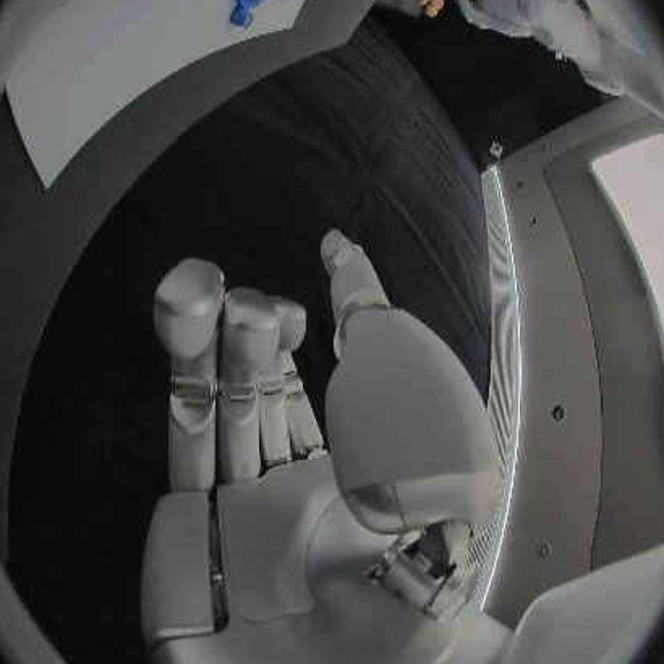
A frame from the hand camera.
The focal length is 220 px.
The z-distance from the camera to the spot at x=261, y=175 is 0.60 m.
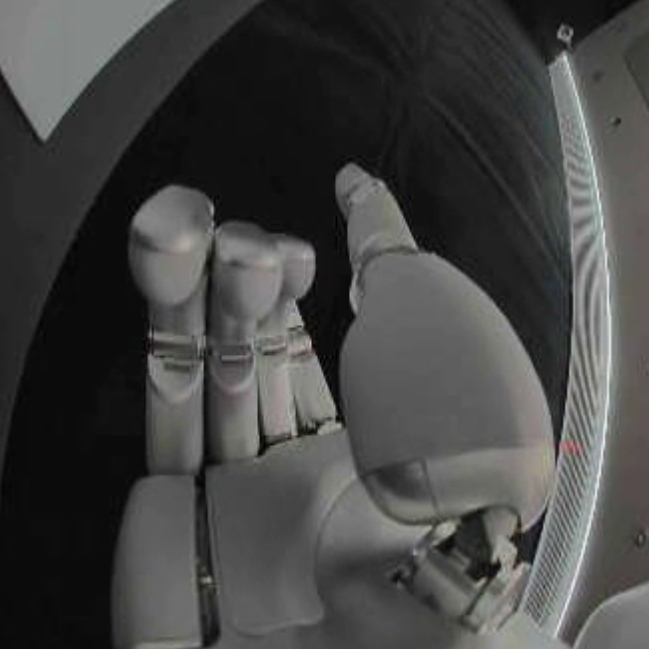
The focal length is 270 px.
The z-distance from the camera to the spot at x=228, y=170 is 0.53 m.
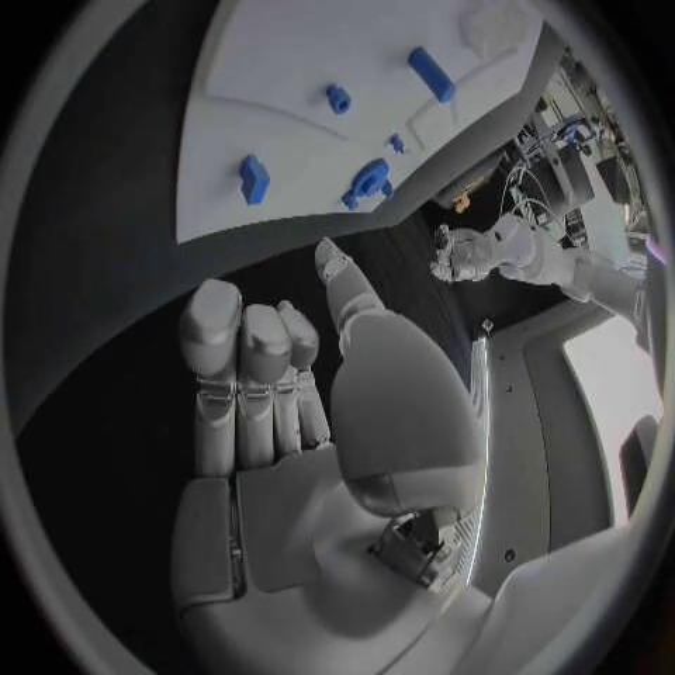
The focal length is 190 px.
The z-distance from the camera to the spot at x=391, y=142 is 0.18 m.
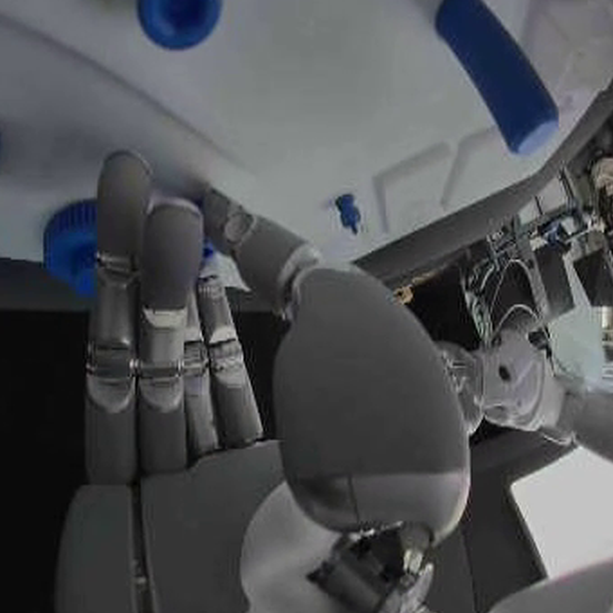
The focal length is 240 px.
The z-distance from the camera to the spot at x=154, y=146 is 0.07 m.
